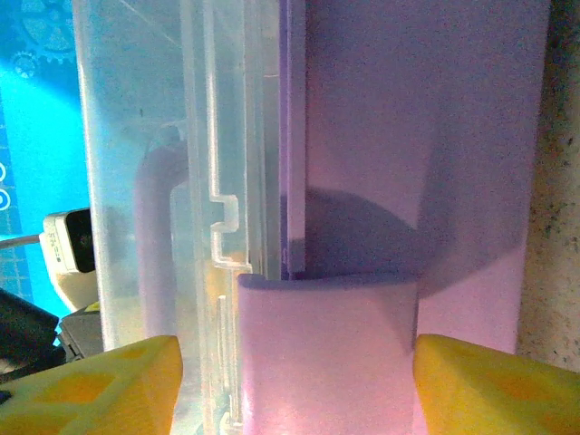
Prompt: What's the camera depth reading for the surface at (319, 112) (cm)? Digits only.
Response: 8.6

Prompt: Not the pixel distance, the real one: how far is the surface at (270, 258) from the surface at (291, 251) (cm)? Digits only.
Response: 1.9

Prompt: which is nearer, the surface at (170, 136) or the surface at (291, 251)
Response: surface at (291, 251)

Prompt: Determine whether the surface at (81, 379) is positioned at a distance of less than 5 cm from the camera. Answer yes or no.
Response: No

